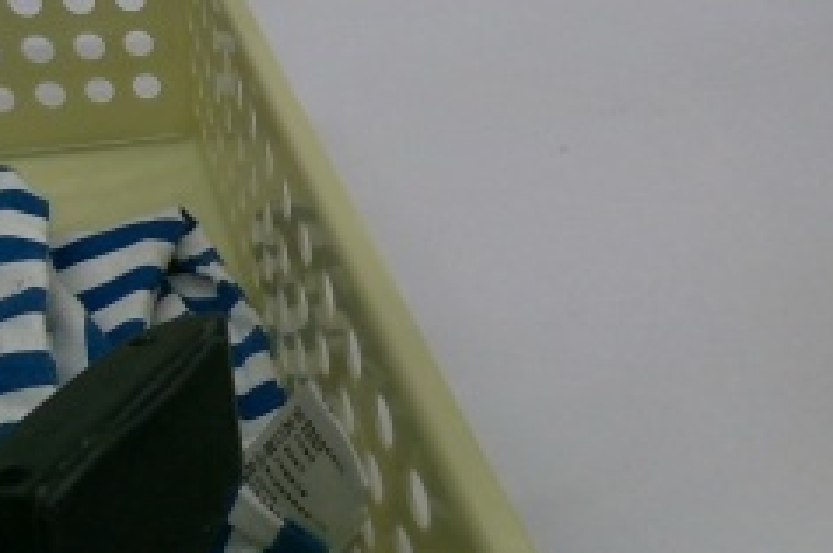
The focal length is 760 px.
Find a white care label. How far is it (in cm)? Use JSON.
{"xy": [299, 467], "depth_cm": 14.7}
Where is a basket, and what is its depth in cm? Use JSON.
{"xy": [103, 82], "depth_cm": 25.9}
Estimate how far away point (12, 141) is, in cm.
25.5
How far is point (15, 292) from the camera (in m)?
0.175
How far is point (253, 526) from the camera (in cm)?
15.1
